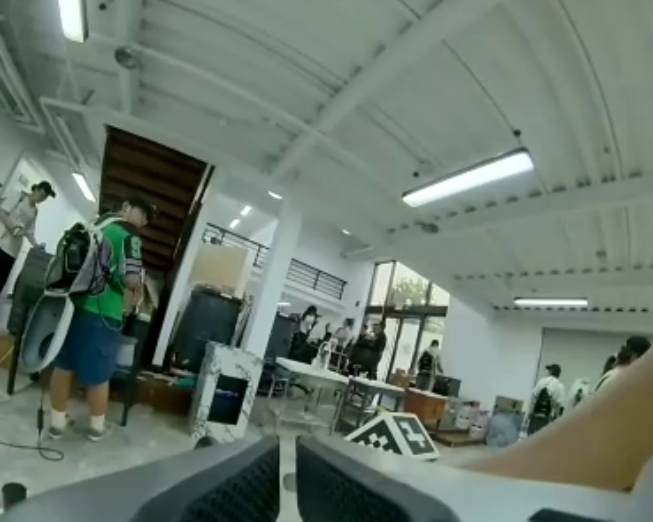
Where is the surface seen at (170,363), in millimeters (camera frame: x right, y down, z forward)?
(-1592, 1024, 2299)

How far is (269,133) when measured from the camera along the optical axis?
2644 mm

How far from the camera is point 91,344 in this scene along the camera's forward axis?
42.98 inches

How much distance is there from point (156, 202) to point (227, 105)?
177.5 centimetres

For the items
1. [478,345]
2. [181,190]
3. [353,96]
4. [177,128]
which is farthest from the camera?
[478,345]

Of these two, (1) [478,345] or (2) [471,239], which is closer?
(2) [471,239]

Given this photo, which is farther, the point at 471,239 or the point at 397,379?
the point at 397,379

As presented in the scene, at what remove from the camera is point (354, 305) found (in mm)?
5020

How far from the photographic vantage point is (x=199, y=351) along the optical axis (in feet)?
8.095

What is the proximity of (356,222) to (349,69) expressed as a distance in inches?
82.53

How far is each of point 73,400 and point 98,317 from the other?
1.144 meters

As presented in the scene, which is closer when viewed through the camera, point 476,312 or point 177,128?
point 177,128

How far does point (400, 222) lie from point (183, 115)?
296.8 centimetres

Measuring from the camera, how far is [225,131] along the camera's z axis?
8.803ft

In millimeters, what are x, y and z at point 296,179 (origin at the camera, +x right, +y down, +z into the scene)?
(-351, -1005, 3267)

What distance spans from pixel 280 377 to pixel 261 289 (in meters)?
1.076

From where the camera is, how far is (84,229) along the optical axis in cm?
110.0

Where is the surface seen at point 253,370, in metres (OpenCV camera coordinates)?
(-0.618, 0.946, 2.111)

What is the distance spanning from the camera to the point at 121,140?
8.507 ft

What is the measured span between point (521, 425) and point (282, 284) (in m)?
5.264

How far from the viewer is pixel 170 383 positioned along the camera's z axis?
2097 millimetres

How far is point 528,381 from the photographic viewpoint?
4.452 meters

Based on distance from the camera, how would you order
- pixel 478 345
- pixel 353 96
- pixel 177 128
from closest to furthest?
pixel 353 96
pixel 177 128
pixel 478 345
